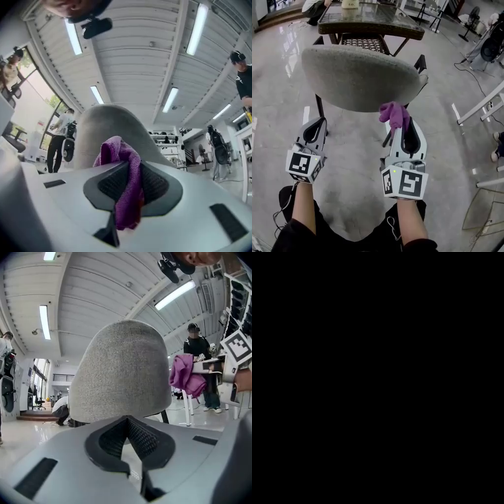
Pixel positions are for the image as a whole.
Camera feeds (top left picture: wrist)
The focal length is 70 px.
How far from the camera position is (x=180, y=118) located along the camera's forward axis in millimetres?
3613

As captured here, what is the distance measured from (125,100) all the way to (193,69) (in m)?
2.689

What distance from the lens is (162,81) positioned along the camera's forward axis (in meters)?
2.030

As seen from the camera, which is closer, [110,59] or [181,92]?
[110,59]

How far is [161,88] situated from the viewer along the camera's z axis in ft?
7.268

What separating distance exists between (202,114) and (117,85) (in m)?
4.522

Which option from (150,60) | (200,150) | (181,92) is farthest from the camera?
(200,150)

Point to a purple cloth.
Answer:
(120, 153)

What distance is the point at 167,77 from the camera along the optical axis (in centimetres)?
171.5

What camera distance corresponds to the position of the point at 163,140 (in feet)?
11.488

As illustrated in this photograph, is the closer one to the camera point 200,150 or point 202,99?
point 202,99

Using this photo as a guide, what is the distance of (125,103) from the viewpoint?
323.5 cm

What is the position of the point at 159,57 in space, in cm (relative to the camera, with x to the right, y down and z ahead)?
(81.3, -181.0, 140.5)

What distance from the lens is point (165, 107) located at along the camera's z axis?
2508 millimetres

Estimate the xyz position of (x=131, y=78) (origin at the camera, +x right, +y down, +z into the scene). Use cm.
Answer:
(13.5, -151.7, 214.0)

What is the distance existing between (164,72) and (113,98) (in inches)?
82.72

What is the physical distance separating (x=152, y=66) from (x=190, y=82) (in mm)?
1451

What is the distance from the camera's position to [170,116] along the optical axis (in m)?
3.570

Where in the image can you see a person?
(57, 143)
